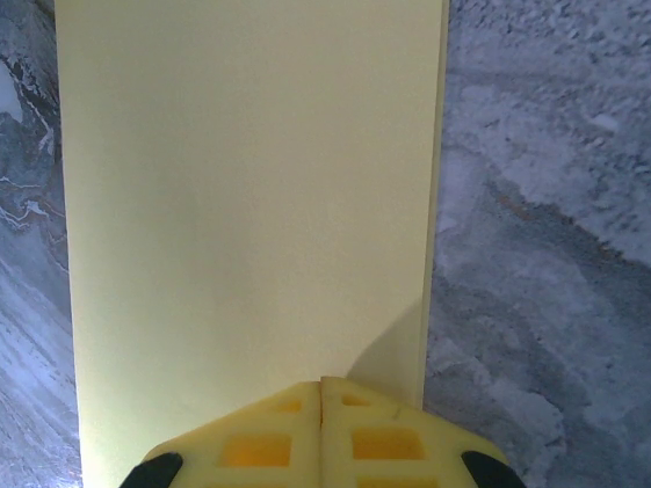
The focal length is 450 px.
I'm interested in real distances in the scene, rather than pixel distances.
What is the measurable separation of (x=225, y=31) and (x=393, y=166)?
0.046m

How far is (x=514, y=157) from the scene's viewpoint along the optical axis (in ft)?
0.231

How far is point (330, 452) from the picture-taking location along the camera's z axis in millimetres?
65

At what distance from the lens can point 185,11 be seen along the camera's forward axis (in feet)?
0.316

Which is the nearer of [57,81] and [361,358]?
[361,358]

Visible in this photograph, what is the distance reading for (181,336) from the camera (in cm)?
11.4

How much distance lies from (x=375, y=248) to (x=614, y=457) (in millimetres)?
50

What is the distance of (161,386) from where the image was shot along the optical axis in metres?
0.122

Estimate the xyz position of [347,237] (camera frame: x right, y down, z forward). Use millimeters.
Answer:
(4, -1, 87)

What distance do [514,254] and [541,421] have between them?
0.028 m

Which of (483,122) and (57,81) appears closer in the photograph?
(483,122)

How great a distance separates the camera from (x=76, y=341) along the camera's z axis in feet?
0.457

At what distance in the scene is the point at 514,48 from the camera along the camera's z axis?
68 mm

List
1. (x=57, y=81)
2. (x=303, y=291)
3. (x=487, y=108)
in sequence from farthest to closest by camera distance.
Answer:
(x=57, y=81)
(x=303, y=291)
(x=487, y=108)

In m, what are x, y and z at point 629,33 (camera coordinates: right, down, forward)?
(0.041, -0.029, 0.061)

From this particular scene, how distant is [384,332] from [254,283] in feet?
0.101

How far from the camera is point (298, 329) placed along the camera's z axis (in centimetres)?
9.6

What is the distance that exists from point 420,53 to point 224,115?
4.3cm

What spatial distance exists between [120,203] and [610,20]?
0.110 m

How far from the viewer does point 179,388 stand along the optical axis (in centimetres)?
11.8

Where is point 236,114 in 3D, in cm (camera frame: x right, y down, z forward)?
(-1.9, -2.7, 9.4)

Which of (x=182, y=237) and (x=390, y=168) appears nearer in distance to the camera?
(x=390, y=168)

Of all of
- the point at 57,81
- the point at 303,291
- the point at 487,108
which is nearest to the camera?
the point at 487,108
